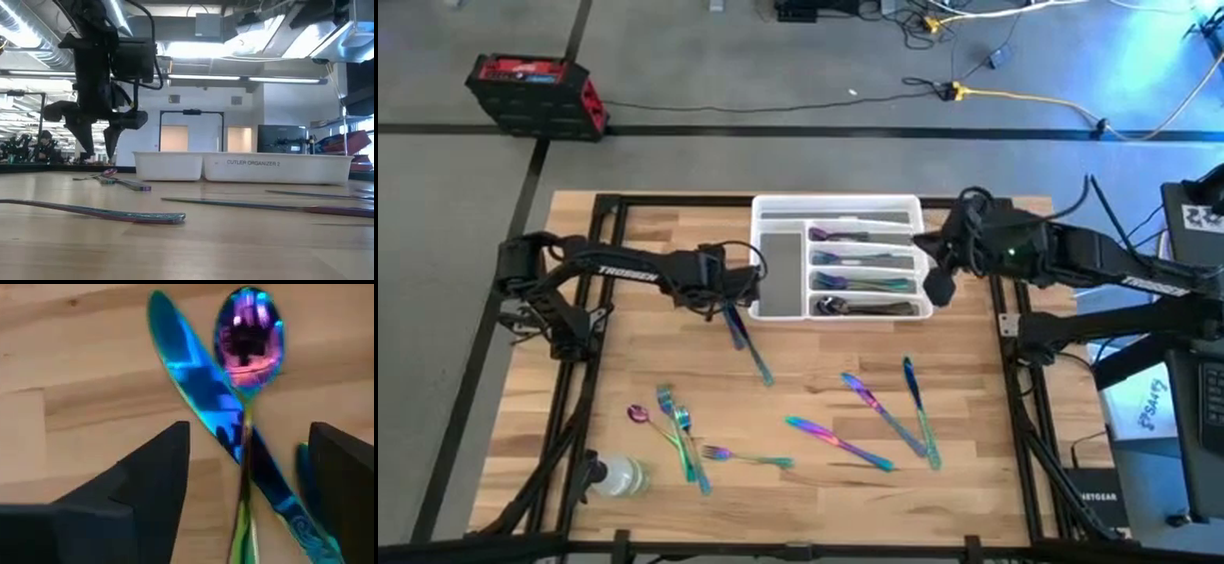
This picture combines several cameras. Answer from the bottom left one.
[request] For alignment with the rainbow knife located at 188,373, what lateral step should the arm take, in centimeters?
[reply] 1.9 cm to the left, approximately.
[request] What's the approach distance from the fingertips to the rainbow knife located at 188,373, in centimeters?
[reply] 5.0 cm along the approach axis.
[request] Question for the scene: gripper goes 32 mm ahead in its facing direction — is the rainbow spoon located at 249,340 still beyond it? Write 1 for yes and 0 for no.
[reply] 1
